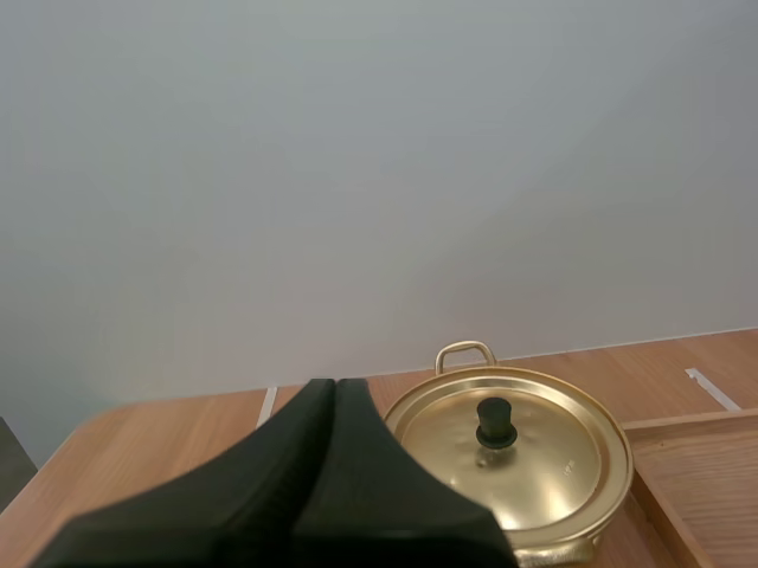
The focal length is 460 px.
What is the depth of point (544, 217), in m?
0.459
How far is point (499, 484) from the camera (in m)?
0.285
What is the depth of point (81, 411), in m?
0.549
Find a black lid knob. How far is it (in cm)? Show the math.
Position in the image: (495, 432)
Endpoints: (496, 398), (496, 447)
Size in pixels = 447 - 398 = 49 px
Actual size ≈ 3.3 cm
Distance from the camera = focal length · actual size / size in pixels = 460 · 3.3 / 49 = 31.0 cm
